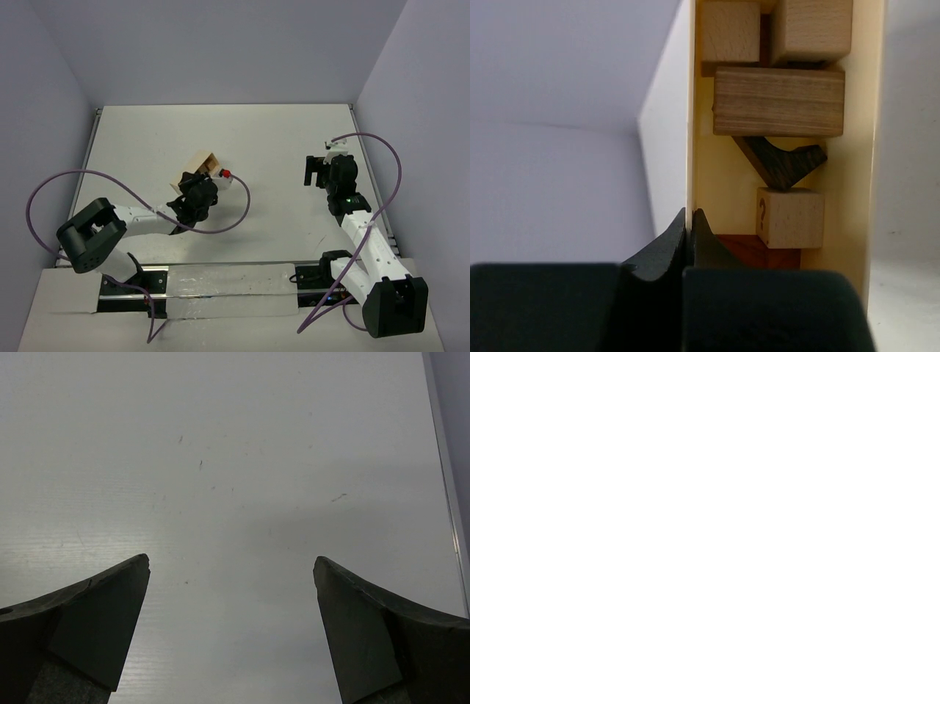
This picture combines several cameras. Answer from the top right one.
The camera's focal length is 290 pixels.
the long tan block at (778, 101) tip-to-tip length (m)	0.06
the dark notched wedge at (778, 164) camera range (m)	0.15
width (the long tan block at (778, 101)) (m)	0.03
